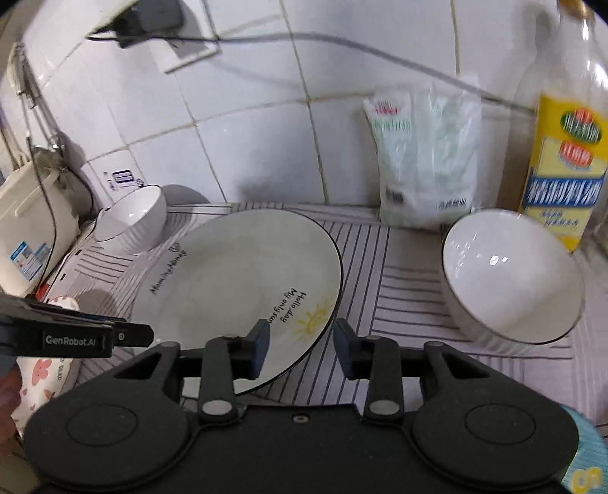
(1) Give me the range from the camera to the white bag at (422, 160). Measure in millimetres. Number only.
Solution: 209
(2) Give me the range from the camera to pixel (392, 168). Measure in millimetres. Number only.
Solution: 225
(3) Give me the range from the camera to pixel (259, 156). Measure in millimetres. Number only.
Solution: 320
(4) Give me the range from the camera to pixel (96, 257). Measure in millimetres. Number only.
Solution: 381
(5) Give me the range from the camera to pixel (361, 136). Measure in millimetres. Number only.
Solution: 264
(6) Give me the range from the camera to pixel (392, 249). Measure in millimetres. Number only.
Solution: 262
